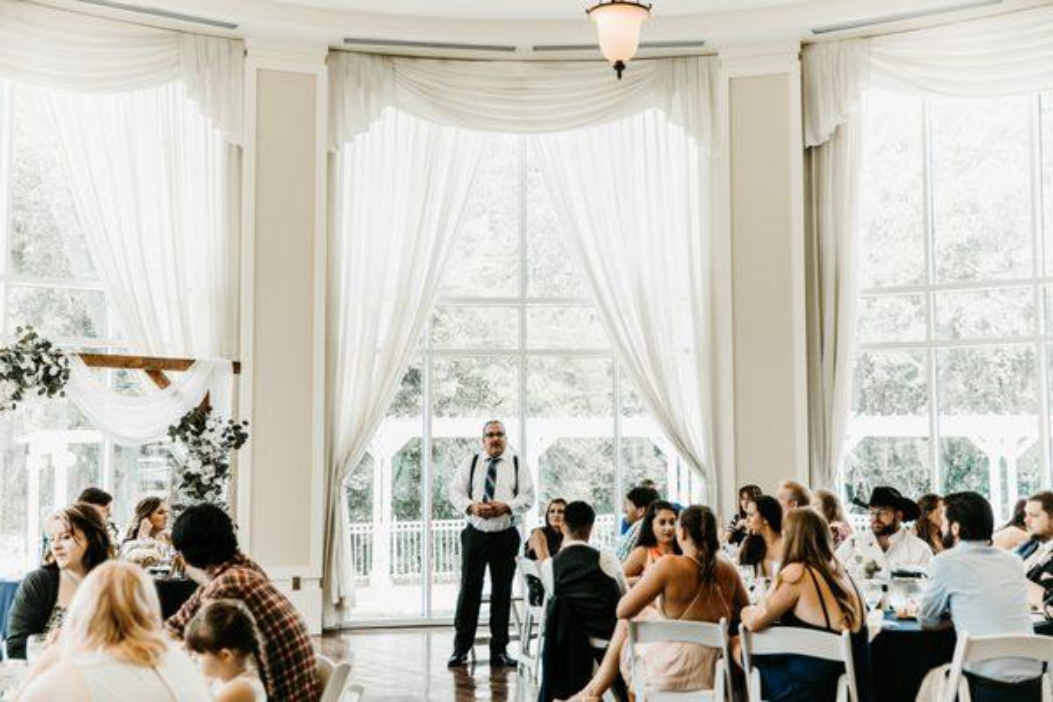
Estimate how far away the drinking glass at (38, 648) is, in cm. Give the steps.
Endpoints: (31, 635), (30, 666)
Real span ≈ 9.9 cm
Apparent span = √((31 - 30)² + (666 - 635)²) = 31 px
Focal length ≈ 1160 px
Distance = focal length × real span / apparent span = 1160 × 9.9 / 31 = 370.5 cm
